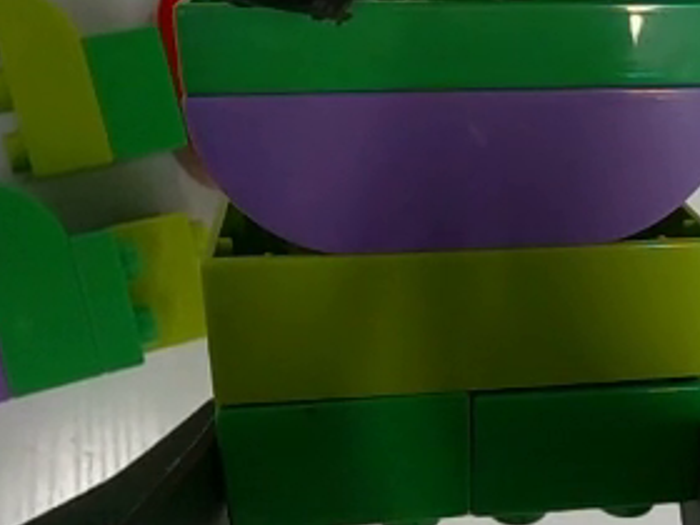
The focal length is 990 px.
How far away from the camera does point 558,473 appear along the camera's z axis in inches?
4.98

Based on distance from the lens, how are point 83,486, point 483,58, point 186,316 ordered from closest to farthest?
point 483,58
point 186,316
point 83,486

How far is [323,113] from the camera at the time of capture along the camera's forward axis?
0.108m

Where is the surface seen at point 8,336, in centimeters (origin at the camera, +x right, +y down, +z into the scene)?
(-7.2, 1.6, 22.2)

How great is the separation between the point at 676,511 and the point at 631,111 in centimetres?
28.2

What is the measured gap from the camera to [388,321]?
0.118 meters

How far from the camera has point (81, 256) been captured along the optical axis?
0.226m

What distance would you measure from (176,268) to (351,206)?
0.142 metres

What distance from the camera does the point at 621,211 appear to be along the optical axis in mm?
113

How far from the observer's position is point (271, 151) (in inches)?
4.35

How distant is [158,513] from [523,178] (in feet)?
0.174

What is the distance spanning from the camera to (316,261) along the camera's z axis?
0.115 meters

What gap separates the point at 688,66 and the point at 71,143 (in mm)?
183

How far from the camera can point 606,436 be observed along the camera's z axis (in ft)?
0.409

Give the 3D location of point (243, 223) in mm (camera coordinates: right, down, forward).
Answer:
(-13, -5, 125)

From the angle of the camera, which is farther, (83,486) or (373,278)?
(83,486)

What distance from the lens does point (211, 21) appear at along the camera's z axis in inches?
4.15

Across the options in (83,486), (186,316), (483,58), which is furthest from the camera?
(83,486)

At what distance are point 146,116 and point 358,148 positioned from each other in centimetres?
16.1

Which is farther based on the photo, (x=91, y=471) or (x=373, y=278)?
(x=91, y=471)

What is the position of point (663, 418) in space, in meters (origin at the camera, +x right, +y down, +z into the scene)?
(0.041, 0.020, 0.124)
